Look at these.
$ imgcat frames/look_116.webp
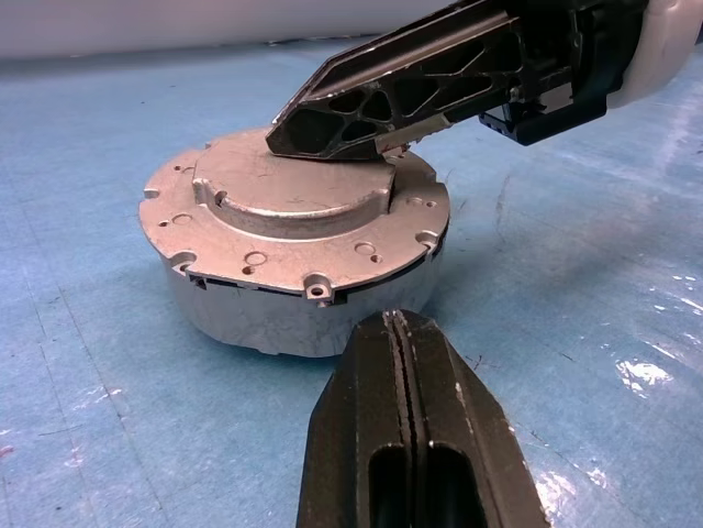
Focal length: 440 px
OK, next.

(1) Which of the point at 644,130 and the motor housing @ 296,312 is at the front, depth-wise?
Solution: motor housing @ 296,312
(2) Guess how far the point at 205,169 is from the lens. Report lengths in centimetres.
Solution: 12.3
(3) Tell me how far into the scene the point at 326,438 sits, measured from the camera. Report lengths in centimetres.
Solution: 6.3
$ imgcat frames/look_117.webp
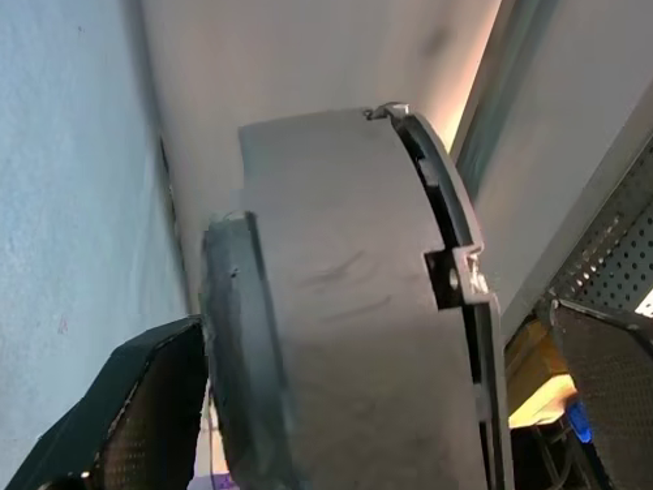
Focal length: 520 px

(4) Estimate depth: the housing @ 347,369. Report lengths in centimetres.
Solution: 7.2
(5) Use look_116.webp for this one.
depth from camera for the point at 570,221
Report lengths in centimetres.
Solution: 22.3
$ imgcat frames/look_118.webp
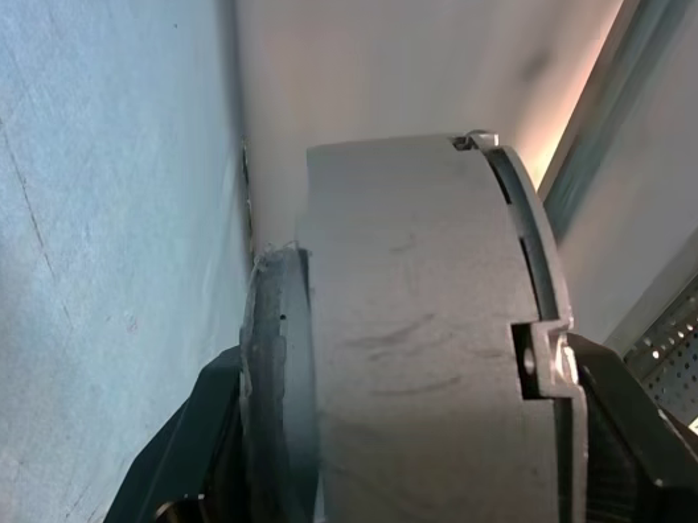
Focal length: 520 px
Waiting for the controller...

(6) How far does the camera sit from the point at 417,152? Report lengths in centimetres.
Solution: 9.3
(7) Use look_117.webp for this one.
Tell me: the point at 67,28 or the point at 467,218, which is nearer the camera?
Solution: point at 467,218
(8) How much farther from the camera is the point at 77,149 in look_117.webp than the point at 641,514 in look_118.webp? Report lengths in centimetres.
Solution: 28.7
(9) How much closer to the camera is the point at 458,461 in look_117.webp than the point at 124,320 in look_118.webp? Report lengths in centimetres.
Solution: 21.6
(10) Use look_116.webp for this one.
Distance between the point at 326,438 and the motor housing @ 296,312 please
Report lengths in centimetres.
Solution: 4.4
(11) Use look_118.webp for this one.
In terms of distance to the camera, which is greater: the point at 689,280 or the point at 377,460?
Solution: point at 689,280
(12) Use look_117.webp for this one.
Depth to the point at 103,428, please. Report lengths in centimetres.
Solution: 6.6
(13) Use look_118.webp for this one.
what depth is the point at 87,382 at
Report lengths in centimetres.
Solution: 23.7
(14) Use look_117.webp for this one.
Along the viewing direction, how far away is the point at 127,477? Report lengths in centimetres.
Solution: 6.7
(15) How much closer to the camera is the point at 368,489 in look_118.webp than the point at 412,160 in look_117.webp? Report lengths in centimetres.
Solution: 2.5
